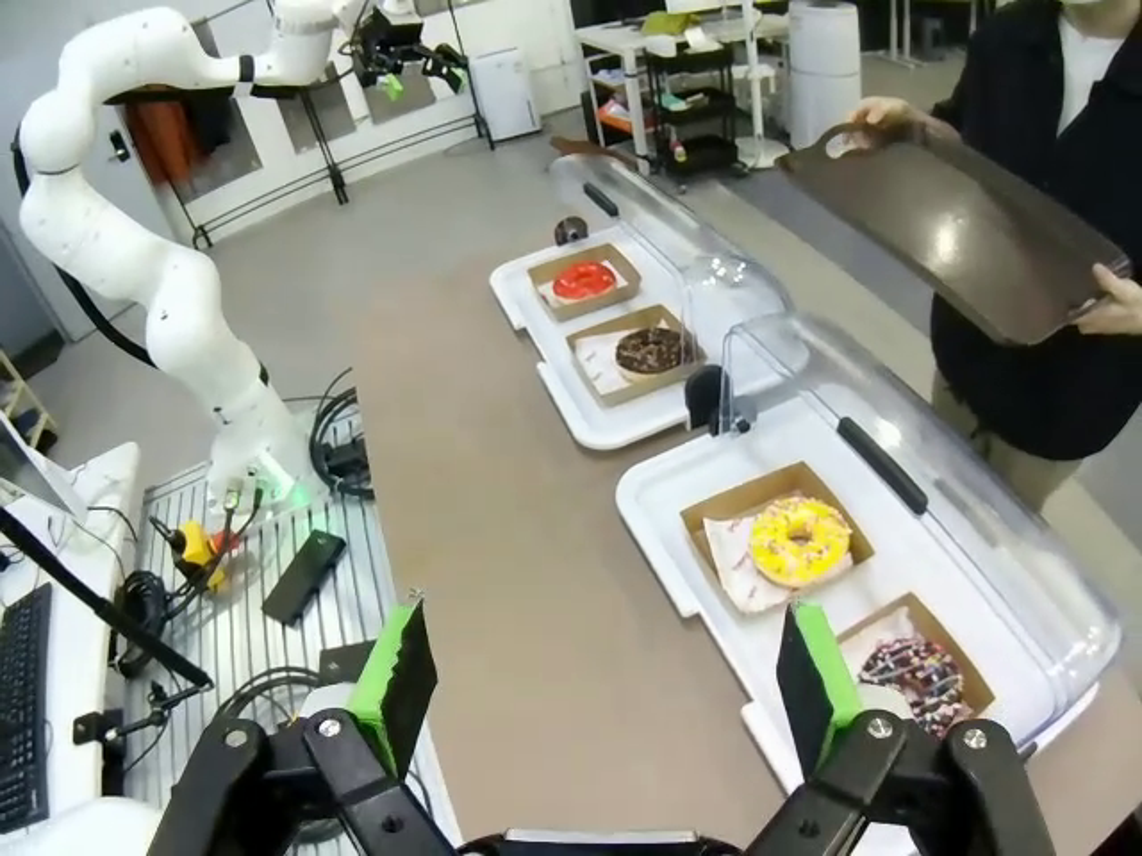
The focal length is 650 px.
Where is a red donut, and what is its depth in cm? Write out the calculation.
Pixel: (584, 280)
Endpoints: (554, 286), (614, 274)
Span in pixels = √((614 - 554)² + (286 - 274)²) = 61 px
Actual span ≈ 9.0 cm
Depth = focal length × actual span / span in pixels = 650 × 9.0 / 61 = 95.9 cm
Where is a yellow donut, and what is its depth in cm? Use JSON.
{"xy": [798, 543], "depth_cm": 58.1}
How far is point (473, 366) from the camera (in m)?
0.88
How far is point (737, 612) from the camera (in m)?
0.56
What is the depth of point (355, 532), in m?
0.91
